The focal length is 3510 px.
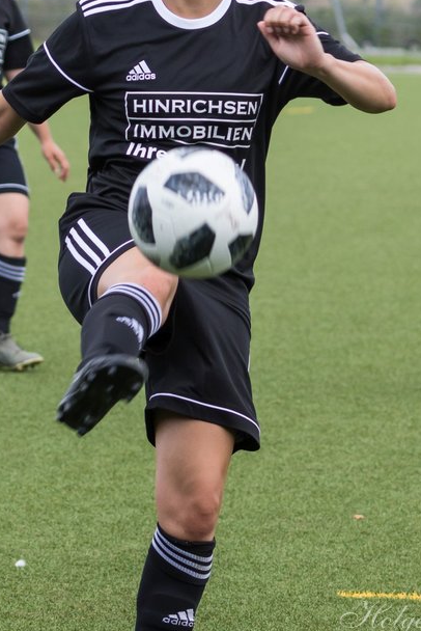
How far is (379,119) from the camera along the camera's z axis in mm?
45357

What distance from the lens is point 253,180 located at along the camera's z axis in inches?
314

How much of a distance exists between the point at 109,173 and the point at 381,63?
5270 centimetres

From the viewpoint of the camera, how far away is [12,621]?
31.4 feet

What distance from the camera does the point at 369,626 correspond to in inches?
373

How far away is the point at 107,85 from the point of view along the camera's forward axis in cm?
782

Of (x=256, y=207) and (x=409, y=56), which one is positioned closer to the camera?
(x=256, y=207)

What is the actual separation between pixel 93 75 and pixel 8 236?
8.80m

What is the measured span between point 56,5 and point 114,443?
5488 centimetres

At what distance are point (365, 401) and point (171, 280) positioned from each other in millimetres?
7858

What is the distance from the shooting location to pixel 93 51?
7.78m

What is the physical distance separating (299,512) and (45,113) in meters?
3.98

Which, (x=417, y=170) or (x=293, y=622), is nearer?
(x=293, y=622)

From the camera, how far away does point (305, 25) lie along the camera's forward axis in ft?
23.8

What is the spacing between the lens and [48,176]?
33643 mm

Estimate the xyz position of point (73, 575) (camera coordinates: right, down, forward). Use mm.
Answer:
(-407, 769, 10390)

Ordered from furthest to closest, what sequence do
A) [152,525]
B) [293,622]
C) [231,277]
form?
[152,525] → [293,622] → [231,277]

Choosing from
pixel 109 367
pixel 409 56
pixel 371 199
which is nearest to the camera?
pixel 109 367

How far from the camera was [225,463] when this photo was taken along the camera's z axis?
24.4ft

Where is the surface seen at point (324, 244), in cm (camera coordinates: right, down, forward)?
(80, -50, 2458)

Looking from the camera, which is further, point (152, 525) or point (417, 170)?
point (417, 170)

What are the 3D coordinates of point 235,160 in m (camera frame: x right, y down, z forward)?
(0.06, -0.35, 7.84)

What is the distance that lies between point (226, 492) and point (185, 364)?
194 inches
